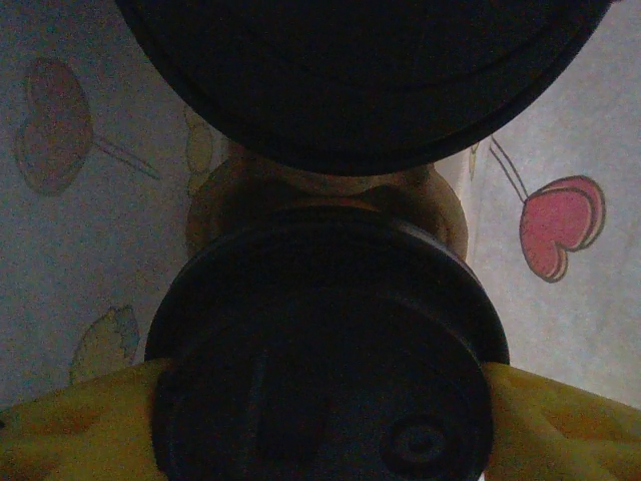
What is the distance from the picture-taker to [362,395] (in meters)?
0.067

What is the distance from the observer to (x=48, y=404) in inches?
2.51

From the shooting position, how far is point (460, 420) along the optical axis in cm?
6.5

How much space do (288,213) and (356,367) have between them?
3.2 cm

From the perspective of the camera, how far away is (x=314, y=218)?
0.075m

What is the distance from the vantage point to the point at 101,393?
71 millimetres

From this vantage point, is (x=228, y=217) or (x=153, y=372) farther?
(x=228, y=217)

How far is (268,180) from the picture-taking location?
0.100 meters

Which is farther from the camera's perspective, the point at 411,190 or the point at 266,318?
the point at 411,190

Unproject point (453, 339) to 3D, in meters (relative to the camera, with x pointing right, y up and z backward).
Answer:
(0.022, -0.017, -0.066)

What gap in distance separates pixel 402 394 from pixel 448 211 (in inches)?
2.05

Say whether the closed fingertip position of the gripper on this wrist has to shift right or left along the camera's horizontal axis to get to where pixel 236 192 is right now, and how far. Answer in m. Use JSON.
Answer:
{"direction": "left", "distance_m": 0.023}

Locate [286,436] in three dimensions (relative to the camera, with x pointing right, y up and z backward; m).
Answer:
(-0.006, -0.035, -0.068)

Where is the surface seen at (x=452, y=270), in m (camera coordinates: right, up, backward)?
(0.026, -0.006, -0.077)

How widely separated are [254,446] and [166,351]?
0.030m

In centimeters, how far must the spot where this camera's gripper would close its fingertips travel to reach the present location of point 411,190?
5.2

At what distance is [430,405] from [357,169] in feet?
0.145

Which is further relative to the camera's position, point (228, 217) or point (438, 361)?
point (228, 217)

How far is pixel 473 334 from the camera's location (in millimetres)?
81

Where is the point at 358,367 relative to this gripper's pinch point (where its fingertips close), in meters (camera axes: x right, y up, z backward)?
(0.005, 0.013, 0.028)

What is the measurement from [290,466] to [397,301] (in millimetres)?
36

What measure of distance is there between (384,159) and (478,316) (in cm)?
3.8

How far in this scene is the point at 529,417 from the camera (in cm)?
6.5

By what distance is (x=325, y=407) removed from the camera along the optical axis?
0.067m
